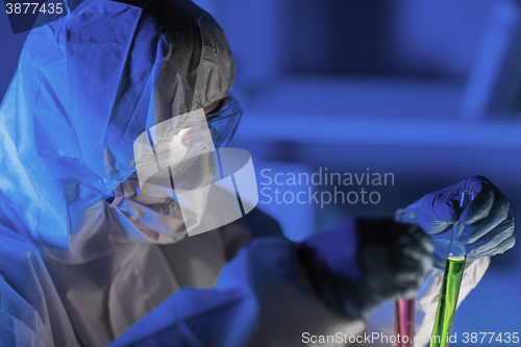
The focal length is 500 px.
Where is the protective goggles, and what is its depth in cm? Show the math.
Pixel: (219, 123)
Edges: (187, 145), (241, 108)
Span in the image = sqrt((241 - 187)**2 + (145 - 108)**2) = 65 px
Actual span ~ 8.6 cm
Distance = focal length * actual span / span in the image = 500 * 8.6 / 65 = 66.2 cm
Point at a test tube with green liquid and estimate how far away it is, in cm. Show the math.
Pixel: (451, 280)
Edges: (439, 345), (468, 191)
Span in the image = sqrt((468 - 439)**2 + (345 - 191)**2) = 157 px
Actual span ~ 17.2 cm
Distance = focal length * actual span / span in the image = 500 * 17.2 / 157 = 54.8 cm
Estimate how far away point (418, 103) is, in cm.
74.0
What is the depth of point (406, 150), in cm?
82.7
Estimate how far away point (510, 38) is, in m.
0.649
